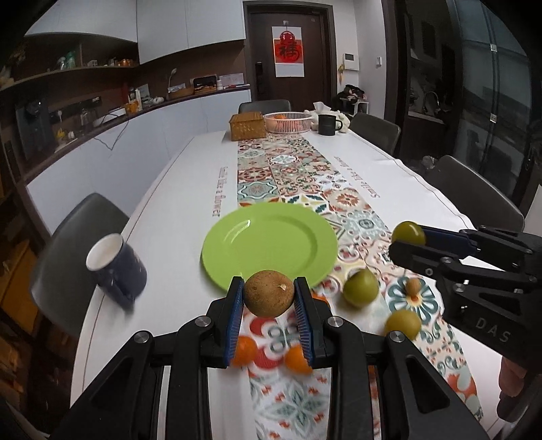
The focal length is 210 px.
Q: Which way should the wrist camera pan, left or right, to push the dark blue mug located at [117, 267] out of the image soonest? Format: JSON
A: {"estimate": "right"}
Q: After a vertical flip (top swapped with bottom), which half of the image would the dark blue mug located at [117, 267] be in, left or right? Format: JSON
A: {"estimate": "left"}
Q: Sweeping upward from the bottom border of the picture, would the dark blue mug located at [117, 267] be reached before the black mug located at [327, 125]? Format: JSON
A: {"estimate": "yes"}
